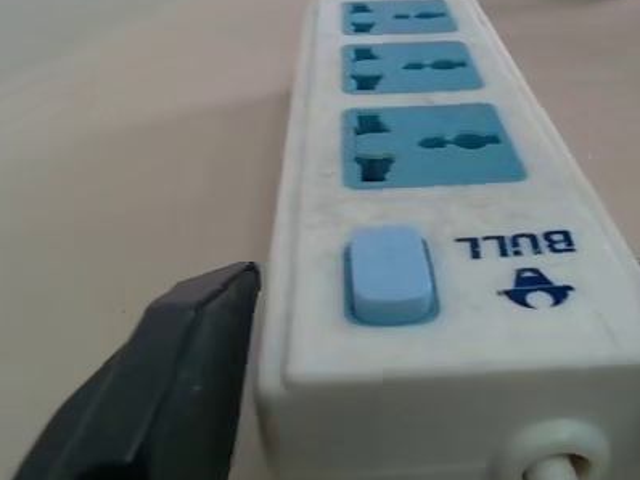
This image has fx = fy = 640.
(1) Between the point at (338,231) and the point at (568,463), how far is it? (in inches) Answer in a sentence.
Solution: The point at (568,463) and the point at (338,231) sit about 1.9 in from each other.
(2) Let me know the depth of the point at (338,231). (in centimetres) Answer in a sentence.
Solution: Relative to the camera, the point at (338,231) sits at a depth of 10.1 cm.
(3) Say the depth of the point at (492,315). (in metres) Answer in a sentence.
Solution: From the viewpoint of this photo, the point at (492,315) is 0.083 m away.
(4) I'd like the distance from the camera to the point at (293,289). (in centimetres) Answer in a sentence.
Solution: The point at (293,289) appears at a camera distance of 9.1 cm.
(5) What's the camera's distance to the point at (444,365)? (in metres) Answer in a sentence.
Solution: From the viewpoint of this photo, the point at (444,365) is 0.077 m away.
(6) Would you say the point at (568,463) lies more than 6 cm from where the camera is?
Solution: Yes
